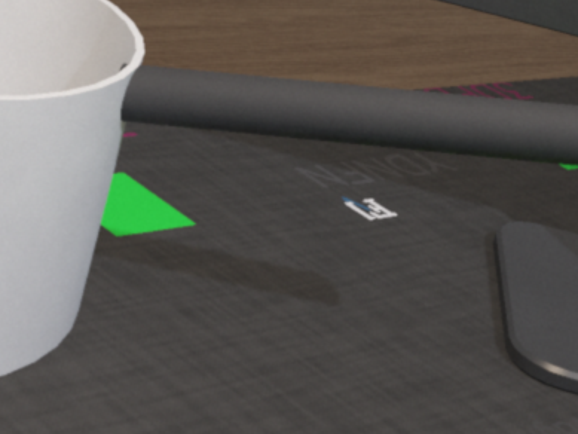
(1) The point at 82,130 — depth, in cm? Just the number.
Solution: 57.4
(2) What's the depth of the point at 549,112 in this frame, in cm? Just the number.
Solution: 58.4
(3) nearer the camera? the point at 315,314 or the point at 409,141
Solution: point at 409,141
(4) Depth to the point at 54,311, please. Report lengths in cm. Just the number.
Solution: 61.5
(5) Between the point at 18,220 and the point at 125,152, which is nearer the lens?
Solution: point at 18,220
